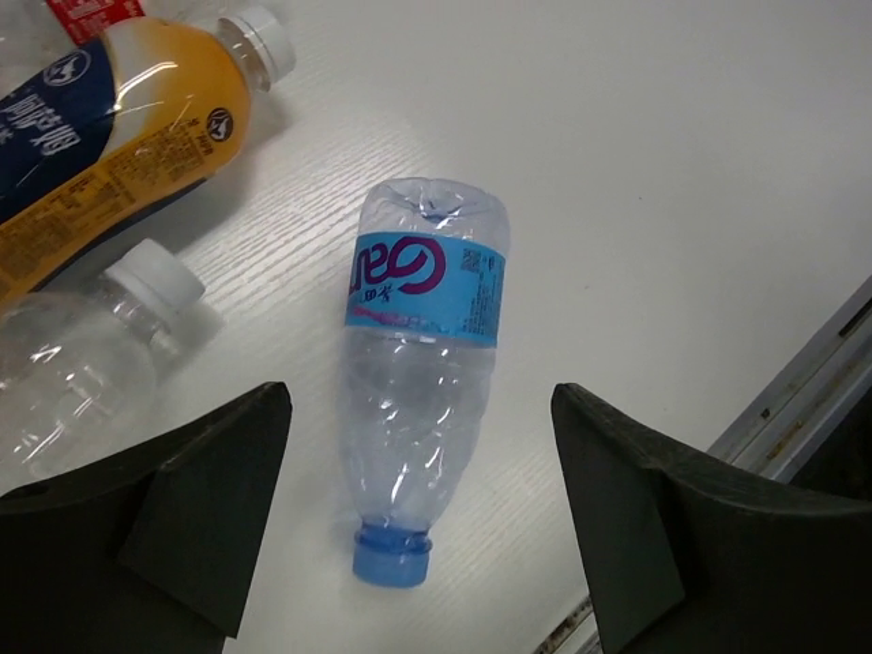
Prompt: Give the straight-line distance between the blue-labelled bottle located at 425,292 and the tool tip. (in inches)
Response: 2.2

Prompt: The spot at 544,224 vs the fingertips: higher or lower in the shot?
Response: higher

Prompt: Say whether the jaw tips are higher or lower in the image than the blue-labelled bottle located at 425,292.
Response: lower

